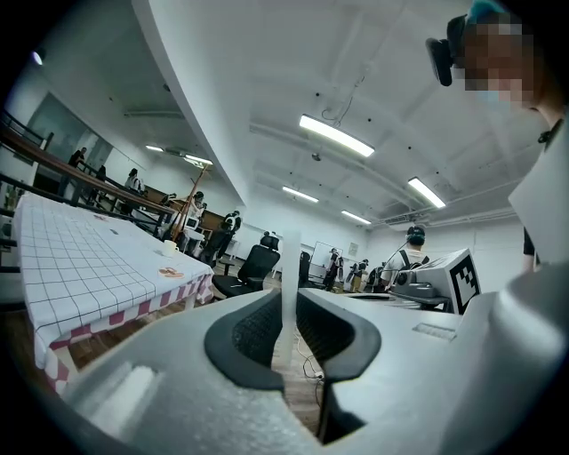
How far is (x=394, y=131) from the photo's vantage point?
5.916 feet

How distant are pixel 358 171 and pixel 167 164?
7479 millimetres

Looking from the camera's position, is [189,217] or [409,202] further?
[409,202]

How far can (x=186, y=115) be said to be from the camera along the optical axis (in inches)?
45.39

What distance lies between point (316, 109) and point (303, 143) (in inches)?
34.87

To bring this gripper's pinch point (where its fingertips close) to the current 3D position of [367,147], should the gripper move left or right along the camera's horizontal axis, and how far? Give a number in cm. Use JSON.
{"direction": "right", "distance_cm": 117.1}

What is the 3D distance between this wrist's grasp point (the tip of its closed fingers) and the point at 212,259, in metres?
2.246

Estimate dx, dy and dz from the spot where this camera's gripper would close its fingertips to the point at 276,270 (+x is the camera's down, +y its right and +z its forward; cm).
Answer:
(175.8, -37.7, 504.6)

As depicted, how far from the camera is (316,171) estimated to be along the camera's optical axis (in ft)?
12.248

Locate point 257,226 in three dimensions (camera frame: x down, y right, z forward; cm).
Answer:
(4.6, -109.5, 502.8)

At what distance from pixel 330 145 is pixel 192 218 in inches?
133.91

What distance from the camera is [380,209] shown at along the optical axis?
4.347 metres

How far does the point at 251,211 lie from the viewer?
5.085 metres

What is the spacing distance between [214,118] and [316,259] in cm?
508.2

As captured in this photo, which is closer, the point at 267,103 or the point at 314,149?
the point at 267,103

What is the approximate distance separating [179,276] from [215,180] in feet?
18.036

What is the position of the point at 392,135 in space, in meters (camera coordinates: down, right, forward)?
(-1.714, 2.029, 1.891)

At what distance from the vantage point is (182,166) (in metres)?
4.693

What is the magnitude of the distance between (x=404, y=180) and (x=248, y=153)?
4213 millimetres

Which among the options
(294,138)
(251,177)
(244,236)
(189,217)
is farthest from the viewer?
(244,236)

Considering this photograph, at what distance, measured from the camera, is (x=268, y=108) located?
2258mm

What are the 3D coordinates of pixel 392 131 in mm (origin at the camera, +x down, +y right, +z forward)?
(-1742, 1983, 1823)

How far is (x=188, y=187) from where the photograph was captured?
4.628m

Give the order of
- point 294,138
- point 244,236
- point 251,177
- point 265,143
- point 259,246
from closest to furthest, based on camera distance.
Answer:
point 259,246, point 294,138, point 265,143, point 251,177, point 244,236

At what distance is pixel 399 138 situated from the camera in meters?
1.855

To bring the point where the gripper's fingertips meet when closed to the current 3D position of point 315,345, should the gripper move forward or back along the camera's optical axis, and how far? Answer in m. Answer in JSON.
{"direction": "back", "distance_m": 0.036}
